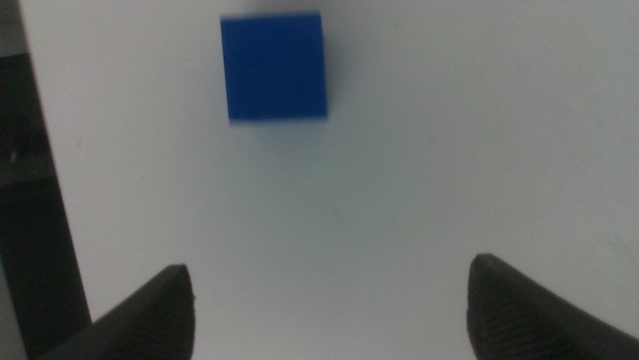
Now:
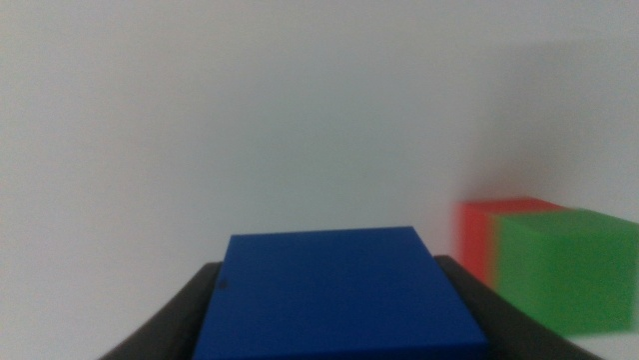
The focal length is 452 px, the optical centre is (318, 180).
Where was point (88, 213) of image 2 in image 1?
[460, 194]
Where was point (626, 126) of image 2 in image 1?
out of view
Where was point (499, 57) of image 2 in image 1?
out of view
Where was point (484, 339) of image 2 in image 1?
on the gripper
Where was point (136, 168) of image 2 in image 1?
[505, 147]
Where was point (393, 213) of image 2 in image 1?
out of view
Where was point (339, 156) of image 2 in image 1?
out of view
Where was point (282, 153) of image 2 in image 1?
out of view
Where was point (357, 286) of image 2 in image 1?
on the gripper
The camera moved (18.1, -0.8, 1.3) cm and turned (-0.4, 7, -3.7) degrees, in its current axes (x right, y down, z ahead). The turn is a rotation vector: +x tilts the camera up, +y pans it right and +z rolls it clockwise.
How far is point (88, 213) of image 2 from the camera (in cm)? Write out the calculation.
In image 1: (460, 194)
Lens distortion: small
Corrected for the turn = (460, 194) rotated by (0.4, -7, 3.7) degrees = (400, 198)
Parallax in x = 400 - 88 = 312 px
Pixels from centre = 400 - 318 = 82 px
Depth = (focal length × move right - pixels from centre × move ahead) / parallax = (452 × 18.1 - 82 × 1.3) / 312 = (8181.2 - 106.6) / 312 = 8074.6 / 312 = 25.9 cm
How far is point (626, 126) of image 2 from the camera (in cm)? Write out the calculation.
In image 1: out of view, so can't triangulate
Estimated depth ≈ 28.8 cm
